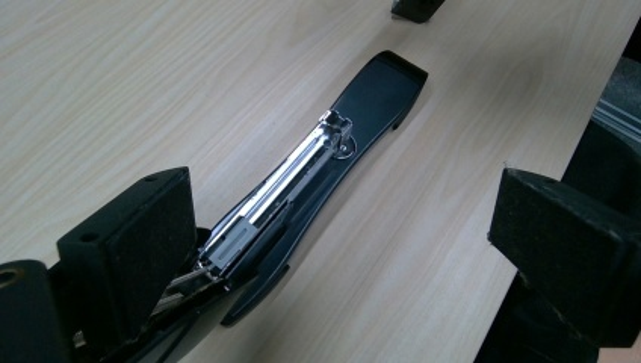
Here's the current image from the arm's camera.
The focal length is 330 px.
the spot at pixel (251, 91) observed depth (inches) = 10.4
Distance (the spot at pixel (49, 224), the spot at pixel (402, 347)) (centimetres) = 24.1
